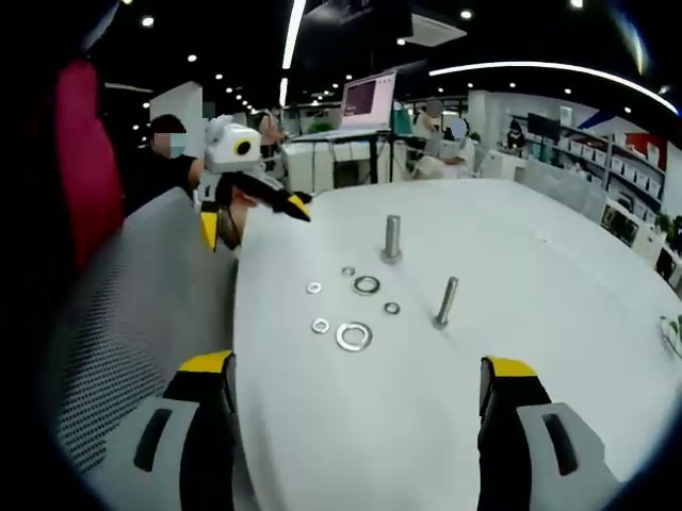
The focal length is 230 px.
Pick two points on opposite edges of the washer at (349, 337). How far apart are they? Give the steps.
Actual size ≈ 3.6 cm
Edges: (336, 337), (372, 337)
Size in the image = 372 - 336 = 36 px
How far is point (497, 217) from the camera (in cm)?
46.0
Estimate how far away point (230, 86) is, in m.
3.48
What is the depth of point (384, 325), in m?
0.23
